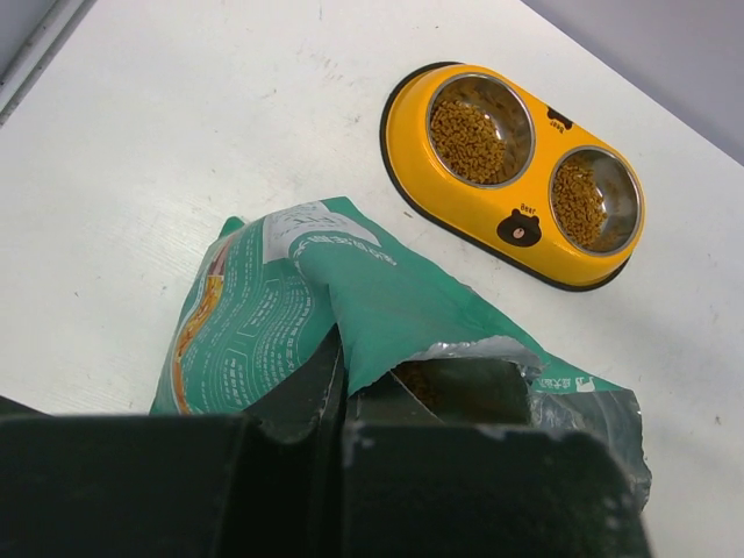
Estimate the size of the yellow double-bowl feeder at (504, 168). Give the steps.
Physical size ≈ 35.4 cm
Opposite edges: (386, 104), (638, 240)
Size in the image = sqrt((638 - 386)^2 + (240 - 104)^2) = 286 px
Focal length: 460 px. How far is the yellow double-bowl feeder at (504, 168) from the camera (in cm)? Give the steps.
Depth = focal length * physical size / size in the image = 460 * 35.4 / 286 = 56.9 cm
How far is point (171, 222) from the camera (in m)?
0.459
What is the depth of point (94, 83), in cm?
45.3
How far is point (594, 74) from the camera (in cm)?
63.5
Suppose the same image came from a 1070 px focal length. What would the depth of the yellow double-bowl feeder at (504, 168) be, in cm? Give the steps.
Depth = focal length * physical size / size in the image = 1070 * 35.4 / 286 = 132.4 cm
